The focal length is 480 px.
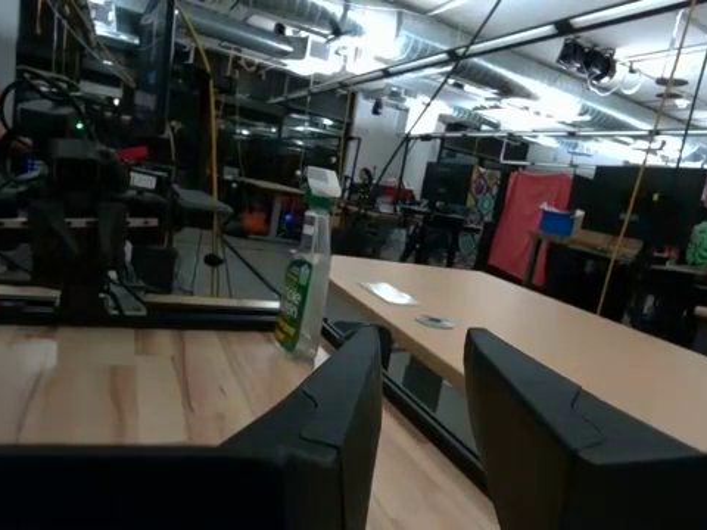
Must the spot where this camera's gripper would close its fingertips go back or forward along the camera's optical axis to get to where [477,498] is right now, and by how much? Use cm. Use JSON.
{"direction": "forward", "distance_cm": 32.9}

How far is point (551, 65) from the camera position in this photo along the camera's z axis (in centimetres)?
542.6

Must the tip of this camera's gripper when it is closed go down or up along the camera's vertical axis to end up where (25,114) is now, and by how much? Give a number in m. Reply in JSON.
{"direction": "up", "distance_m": 0.189}

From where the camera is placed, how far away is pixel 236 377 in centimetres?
60.0

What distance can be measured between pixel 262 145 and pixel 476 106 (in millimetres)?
2615

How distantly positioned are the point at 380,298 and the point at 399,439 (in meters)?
0.508

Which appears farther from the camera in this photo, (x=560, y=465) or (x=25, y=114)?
(x=25, y=114)

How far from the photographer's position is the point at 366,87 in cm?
590.0

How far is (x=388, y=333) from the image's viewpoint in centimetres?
79.7

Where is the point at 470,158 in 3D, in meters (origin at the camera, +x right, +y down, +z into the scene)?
(1.369, -1.241, 5.539)

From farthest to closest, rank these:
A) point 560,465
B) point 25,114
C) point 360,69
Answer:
point 360,69, point 25,114, point 560,465

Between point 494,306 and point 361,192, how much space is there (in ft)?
13.202

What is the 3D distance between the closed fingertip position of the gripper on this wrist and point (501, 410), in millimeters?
30

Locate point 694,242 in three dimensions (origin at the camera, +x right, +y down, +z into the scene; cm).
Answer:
(188.2, -12.6, 254.9)

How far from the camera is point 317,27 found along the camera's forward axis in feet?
16.013

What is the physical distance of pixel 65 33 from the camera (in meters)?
4.692

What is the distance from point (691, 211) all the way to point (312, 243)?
95.94 inches

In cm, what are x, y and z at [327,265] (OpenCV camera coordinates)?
(-3.6, 0.1, 68.7)

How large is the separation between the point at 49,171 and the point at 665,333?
2.813 m

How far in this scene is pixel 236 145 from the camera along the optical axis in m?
5.846

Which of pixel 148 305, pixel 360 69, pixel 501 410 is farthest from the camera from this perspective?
pixel 360 69

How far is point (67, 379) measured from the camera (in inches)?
20.43

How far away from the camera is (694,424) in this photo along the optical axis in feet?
1.984

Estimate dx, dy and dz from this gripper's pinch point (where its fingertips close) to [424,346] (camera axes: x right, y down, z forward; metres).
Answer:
(0.097, 0.108, 0.636)

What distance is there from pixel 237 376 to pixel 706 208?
295.5 centimetres

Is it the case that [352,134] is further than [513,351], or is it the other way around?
[352,134]

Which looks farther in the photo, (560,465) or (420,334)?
(420,334)
